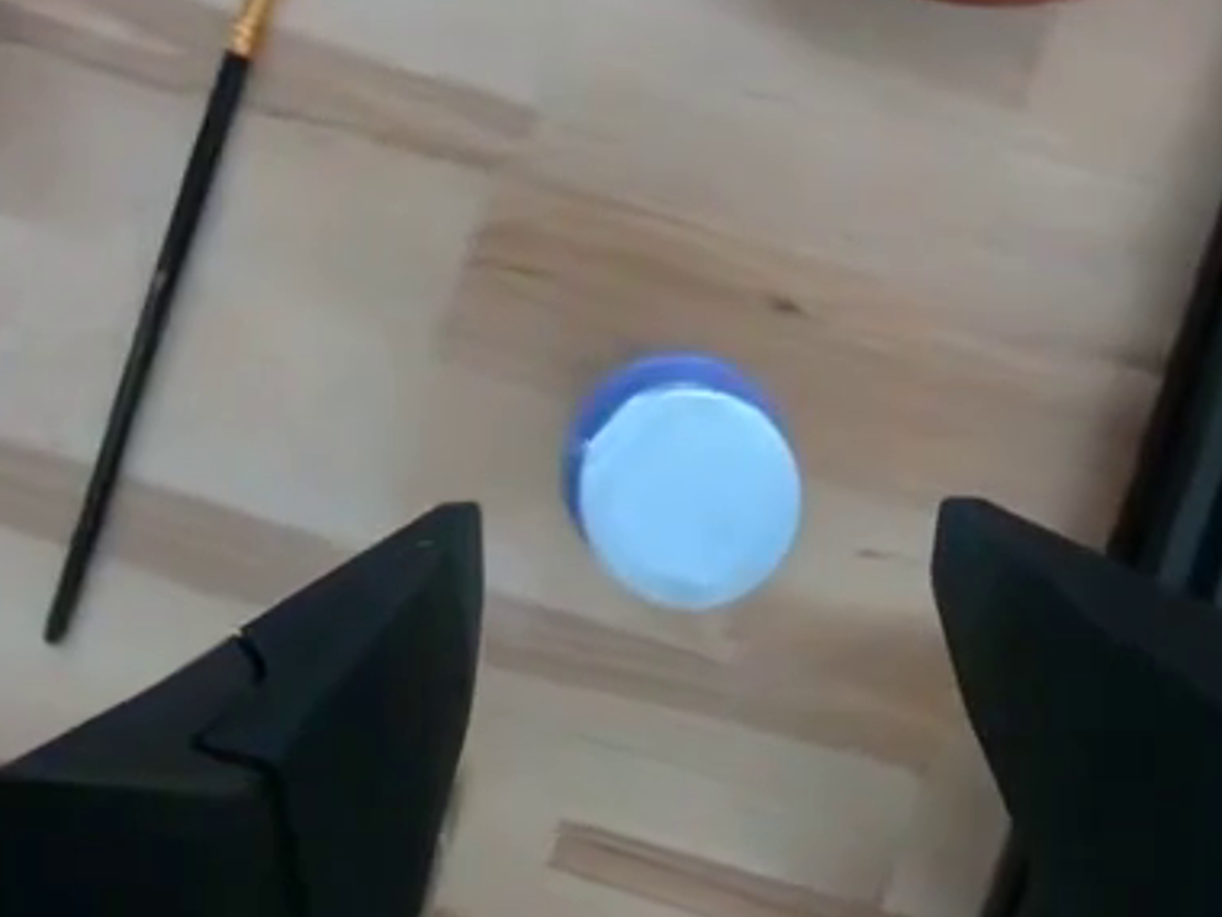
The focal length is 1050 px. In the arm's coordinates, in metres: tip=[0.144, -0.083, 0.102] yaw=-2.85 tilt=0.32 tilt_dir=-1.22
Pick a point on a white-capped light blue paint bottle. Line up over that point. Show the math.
White-capped light blue paint bottle: pixel (680, 468)
Where the gripper would land: (725, 524)
Error right in the picture ≈ -0.005 m
Error up in the picture ≈ 0.007 m
Picture right, in the arm's axes = (cos(yaw), sin(yaw)) = (cos(-2.85), sin(-2.85)) = (-0.958, -0.287)
Picture up, in the arm's axes = (-sin(yaw), cos(yaw)) = (0.287, -0.958)
Move = error right * picture right + error up * picture up = -0.005 * (-0.958, -0.287) + 0.007 * (0.287, -0.958) = (0.007, -0.005) m
Target = tip + move = (0.144, -0.083) + (0.007, -0.005) = (0.151, -0.088) m
Distance to move = sqrt(0.007^2 + (-0.005)^2) = 0.009 m
Lined up to begin with (within 0.02 m)? 0.009 < 0.02, so yes
